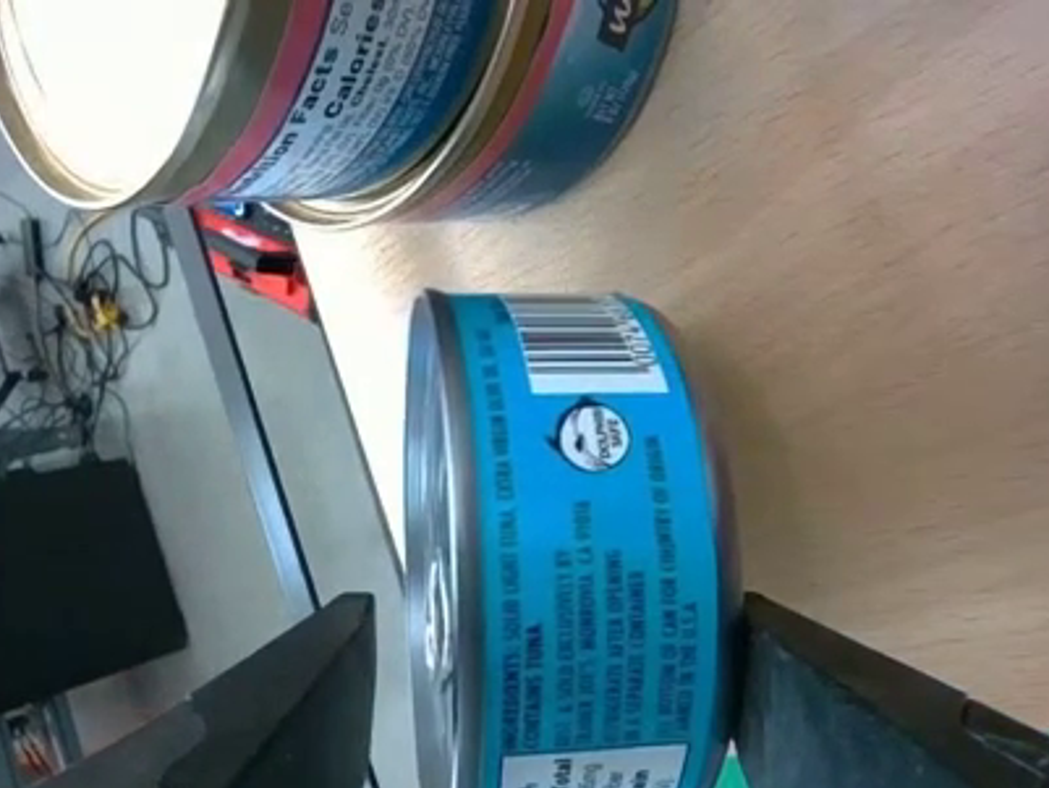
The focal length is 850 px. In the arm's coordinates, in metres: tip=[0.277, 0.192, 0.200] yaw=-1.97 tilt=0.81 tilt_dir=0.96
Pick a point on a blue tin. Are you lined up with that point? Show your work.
Blue tin: pixel (574, 577)
Where the gripper would land if lowered straight down: (551, 626)
Gap right in the picture ≈ 0.011 m
Gap up in the picture ≈ 0.011 m
Picture right, in the arm's axes = (cos(yaw), sin(yaw)) = (cos(-1.97), sin(-1.97)) = (-0.389, -0.921)
Picture up, in the arm's axes = (-sin(yaw), cos(yaw)) = (0.921, -0.389)
Move = gap right · picture right + gap up · picture up = 0.011 · (-0.389, -0.921) + 0.011 · (0.921, -0.389) = (0.006, -0.014) m
New position = tip + move = (0.277, 0.192) + (0.006, -0.014) = (0.283, 0.178) m
Distance to move = √(0.006² + (-0.014)²) = 0.015 m
Lined up (within 0.02 m)? 0.015 < 0.02, so yes
